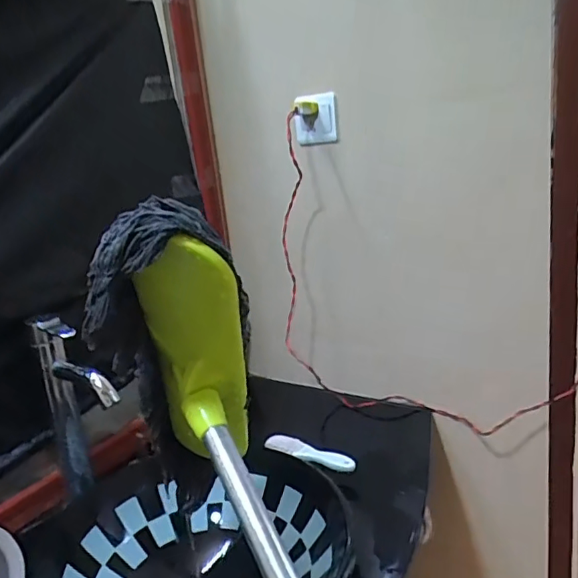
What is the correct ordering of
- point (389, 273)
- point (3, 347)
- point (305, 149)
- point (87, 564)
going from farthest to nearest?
point (389, 273), point (305, 149), point (3, 347), point (87, 564)

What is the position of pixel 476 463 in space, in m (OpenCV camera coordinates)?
(0.349, 0.324, 1.004)

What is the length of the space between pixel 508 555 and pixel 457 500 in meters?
0.156

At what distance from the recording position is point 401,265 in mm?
1164

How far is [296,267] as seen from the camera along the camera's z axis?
3.506ft

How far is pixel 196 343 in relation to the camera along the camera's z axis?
486 millimetres

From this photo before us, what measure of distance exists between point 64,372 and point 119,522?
0.791 feet

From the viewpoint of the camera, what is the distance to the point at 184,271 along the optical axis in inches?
16.68

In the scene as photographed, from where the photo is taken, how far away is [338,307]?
1.186 meters

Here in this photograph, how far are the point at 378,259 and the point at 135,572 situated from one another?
0.711 m

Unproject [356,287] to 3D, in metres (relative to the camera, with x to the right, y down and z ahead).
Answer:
(0.146, -0.002, 1.174)

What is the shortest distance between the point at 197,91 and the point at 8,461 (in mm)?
717

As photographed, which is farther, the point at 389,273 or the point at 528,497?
the point at 389,273

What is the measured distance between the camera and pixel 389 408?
1034 millimetres

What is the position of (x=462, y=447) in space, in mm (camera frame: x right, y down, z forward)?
(320, 293, 997)

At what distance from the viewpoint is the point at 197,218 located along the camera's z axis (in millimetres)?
407

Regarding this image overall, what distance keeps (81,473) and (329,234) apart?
58.9 cm

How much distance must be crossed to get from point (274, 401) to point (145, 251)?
878mm

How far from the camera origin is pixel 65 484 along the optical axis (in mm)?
819

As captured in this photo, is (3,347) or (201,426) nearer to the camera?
(201,426)

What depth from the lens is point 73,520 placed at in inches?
28.34

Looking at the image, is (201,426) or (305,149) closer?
(201,426)

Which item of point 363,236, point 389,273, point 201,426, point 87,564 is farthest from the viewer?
point 389,273
